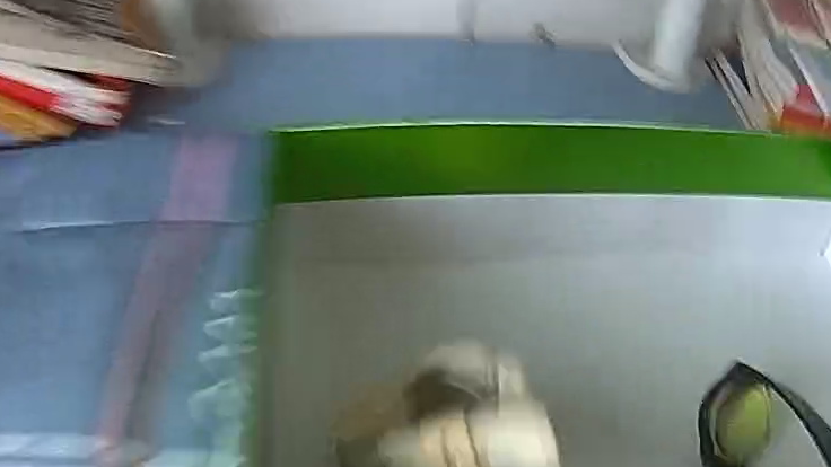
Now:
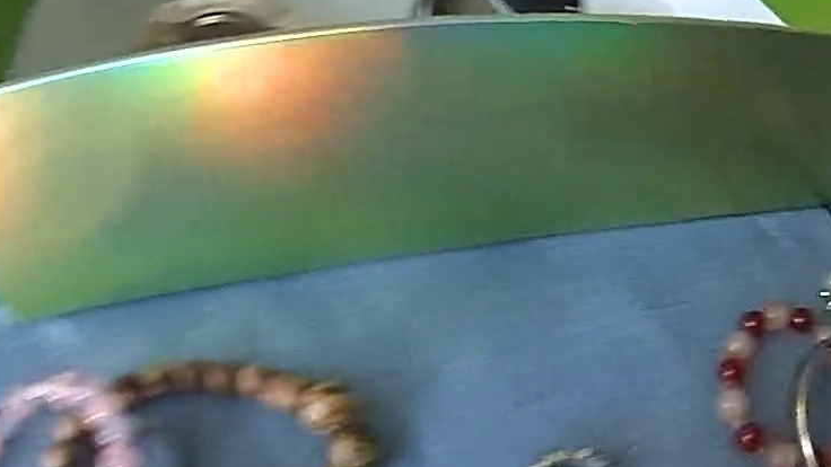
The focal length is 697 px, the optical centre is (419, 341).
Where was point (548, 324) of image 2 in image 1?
out of view
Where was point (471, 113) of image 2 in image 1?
out of view
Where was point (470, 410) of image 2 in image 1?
out of view
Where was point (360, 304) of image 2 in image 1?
out of view
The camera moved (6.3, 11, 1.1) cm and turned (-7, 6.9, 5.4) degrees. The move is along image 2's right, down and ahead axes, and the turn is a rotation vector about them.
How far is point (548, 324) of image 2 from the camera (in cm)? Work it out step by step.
Same point in image 1: out of view, so can't triangulate
Estimated depth ≈ 17.9 cm
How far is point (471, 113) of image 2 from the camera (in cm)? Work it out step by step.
Same point in image 1: out of view, so can't triangulate
Estimated depth ≈ 14.9 cm
